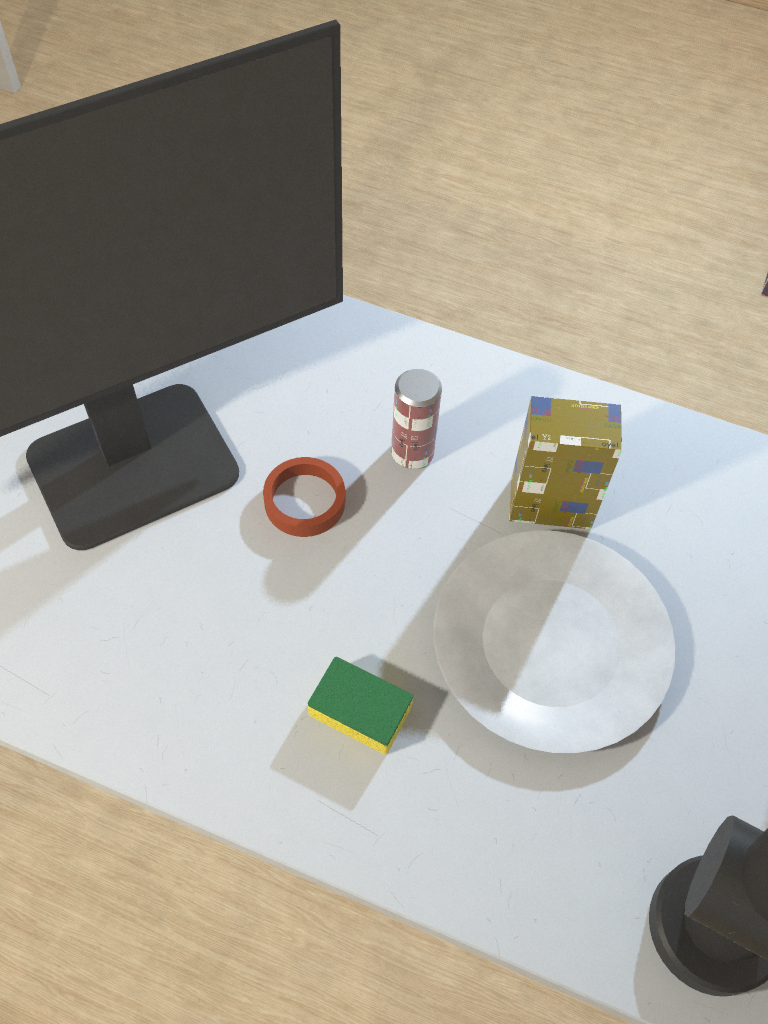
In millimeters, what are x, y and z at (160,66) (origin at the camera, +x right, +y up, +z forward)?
(-644, 1283, 3013)

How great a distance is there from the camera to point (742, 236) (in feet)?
8.94

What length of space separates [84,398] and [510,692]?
0.55m

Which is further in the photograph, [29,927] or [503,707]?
[29,927]

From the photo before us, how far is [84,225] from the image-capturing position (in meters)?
0.94

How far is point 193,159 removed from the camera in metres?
0.94

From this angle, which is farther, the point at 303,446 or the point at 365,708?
the point at 303,446

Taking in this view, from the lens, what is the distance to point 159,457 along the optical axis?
49.41 inches

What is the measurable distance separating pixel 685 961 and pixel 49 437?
900mm

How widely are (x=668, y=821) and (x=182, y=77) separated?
835mm

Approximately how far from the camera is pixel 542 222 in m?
2.73

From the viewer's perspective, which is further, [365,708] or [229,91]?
[365,708]

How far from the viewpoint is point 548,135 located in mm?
2905

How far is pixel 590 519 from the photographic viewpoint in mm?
1211

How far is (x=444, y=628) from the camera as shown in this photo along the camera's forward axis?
3.745 feet

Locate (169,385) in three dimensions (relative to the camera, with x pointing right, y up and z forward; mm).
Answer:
(-271, 160, 1323)

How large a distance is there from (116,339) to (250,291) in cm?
15.1
